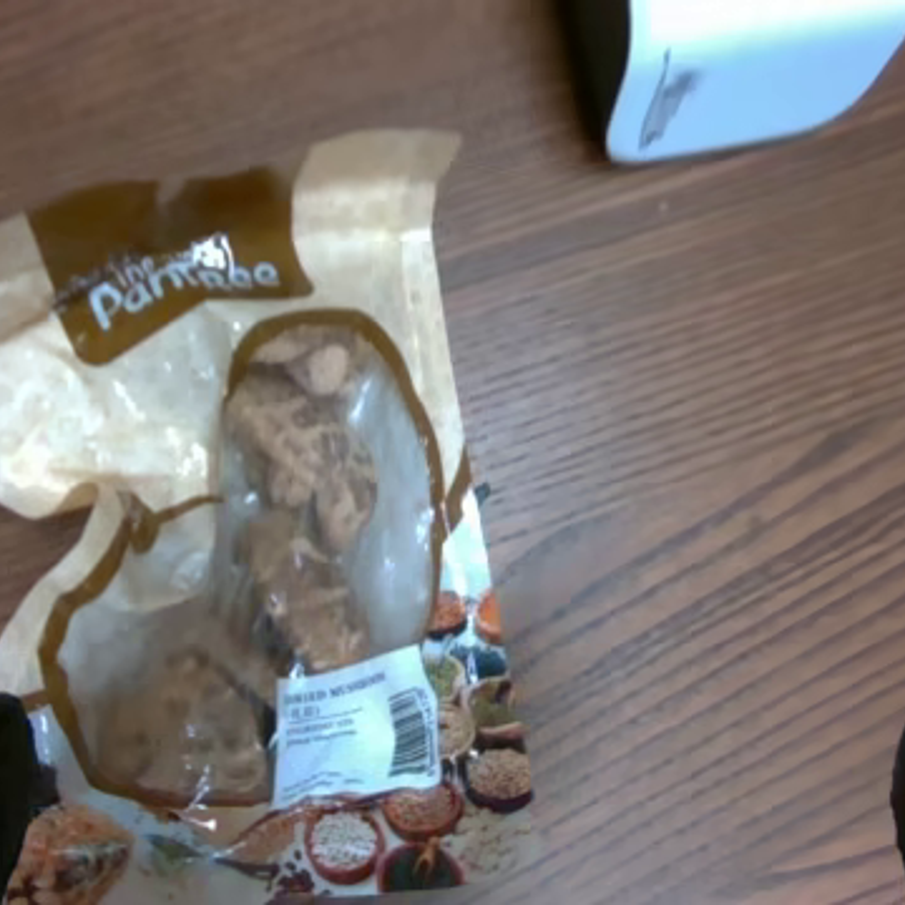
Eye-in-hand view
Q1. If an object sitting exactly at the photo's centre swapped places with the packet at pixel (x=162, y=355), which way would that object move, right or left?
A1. left

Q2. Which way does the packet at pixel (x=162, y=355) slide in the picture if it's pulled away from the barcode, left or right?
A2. left

